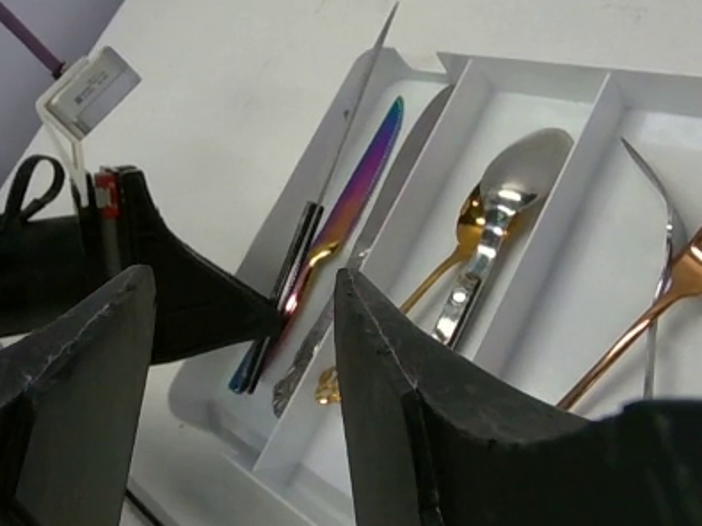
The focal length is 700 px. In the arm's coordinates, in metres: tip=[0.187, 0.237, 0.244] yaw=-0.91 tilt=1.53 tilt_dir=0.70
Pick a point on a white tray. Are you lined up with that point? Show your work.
White tray: at (574, 279)
Going straight down, the gripper lands at: (574, 501)
Offset right in the picture ~ 0.025 m
Offset up in the picture ~ 0.098 m
Picture right, in the arm's axes = (cos(yaw), sin(yaw)) = (cos(-0.91), sin(-0.91)) = (0.614, -0.790)
Picture up, in the arm's axes = (-sin(yaw), cos(yaw)) = (0.790, 0.614)
Move = offset right * picture right + offset up * picture up = 0.025 * (0.614, -0.790) + 0.098 * (0.790, 0.614) = (0.093, 0.040) m
Goal = tip + move = (0.187, 0.237) + (0.093, 0.040) = (0.280, 0.277) m
Distance to move = sqrt(0.093**2 + 0.040**2) = 0.101 m
Lined up (within 0.02 m)? 0.101 >= 0.02, so no
